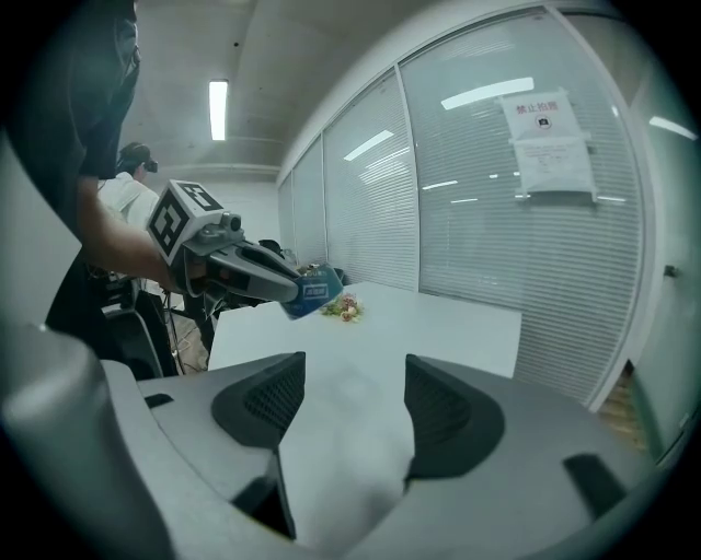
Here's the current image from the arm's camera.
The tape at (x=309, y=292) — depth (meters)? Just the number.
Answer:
0.198
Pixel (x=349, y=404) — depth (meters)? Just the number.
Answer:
0.263
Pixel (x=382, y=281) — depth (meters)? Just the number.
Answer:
1.160
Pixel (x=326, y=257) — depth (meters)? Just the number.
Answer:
1.785
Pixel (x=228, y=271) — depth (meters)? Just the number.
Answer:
0.148
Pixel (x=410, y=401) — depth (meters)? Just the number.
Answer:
0.080
